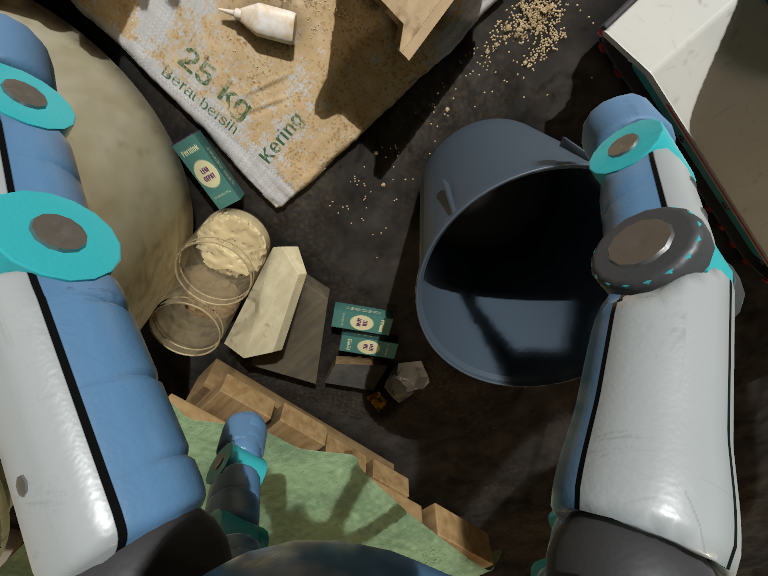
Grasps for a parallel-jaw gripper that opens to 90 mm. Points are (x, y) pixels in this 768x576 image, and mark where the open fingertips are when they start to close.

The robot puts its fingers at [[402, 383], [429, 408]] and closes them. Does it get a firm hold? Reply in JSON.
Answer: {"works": false, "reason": "finger_hits_object"}

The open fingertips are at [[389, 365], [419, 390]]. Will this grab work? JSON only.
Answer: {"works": true}

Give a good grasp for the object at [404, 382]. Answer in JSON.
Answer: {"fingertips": [[390, 365], [420, 390]]}

